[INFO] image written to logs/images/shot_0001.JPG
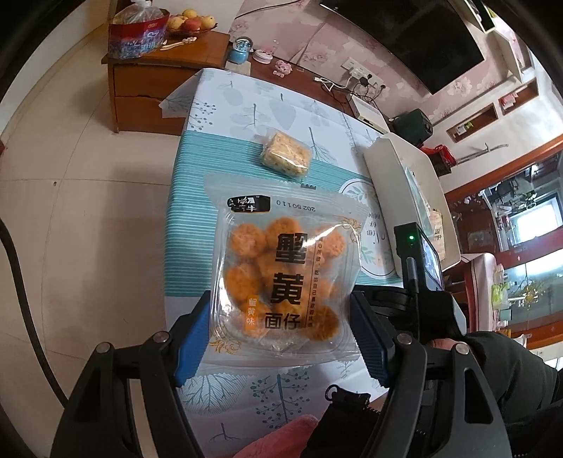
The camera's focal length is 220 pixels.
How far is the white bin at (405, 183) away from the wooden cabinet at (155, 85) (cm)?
93.0 centimeters.
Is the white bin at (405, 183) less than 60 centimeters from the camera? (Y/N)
Y.
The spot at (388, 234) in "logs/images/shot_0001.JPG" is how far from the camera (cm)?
40.4 centimeters.
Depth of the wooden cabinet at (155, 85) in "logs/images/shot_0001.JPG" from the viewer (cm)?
59.4 centimeters.
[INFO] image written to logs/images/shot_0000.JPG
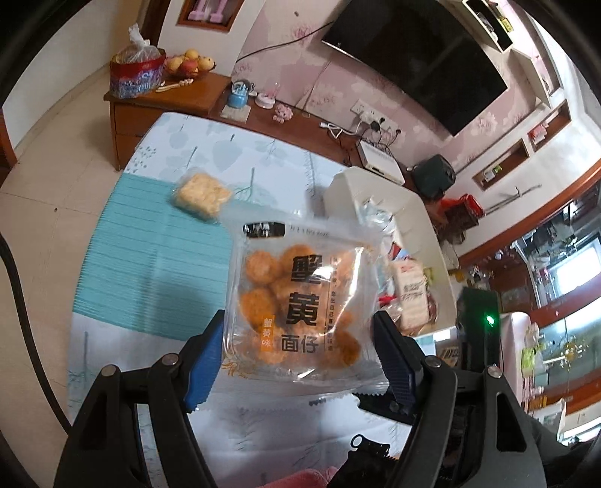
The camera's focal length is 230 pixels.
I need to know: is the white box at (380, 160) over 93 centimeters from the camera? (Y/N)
Y.
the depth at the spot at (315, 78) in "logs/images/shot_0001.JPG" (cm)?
104.8 centimeters.
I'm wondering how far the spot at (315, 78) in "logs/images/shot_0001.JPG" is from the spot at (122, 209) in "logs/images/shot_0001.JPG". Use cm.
127.9 centimeters.
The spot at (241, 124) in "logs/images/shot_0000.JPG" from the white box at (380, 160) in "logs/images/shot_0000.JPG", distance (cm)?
82.8 centimeters.
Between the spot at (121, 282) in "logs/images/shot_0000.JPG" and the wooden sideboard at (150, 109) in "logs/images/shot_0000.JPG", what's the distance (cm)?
81.3 centimeters.
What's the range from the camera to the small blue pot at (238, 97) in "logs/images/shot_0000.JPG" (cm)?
88.5 centimeters.
